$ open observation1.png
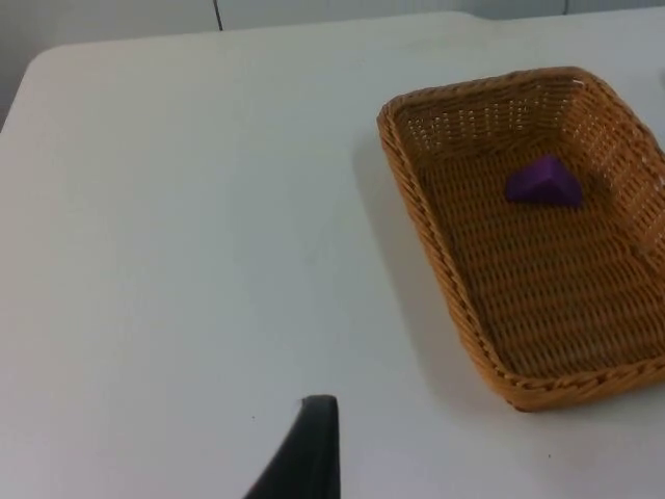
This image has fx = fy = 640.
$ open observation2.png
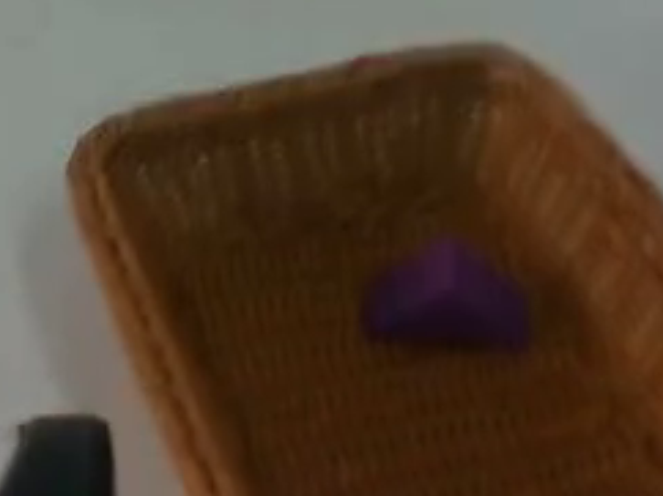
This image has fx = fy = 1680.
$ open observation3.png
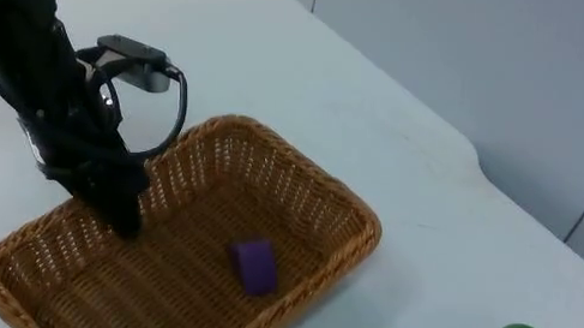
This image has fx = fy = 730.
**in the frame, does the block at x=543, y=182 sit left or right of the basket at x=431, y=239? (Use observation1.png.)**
right

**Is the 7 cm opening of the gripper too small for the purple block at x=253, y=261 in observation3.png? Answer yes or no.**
no

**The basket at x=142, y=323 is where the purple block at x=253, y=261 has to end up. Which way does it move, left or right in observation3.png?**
left

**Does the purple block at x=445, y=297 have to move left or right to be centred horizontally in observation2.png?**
left

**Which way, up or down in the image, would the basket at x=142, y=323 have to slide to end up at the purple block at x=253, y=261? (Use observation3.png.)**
up

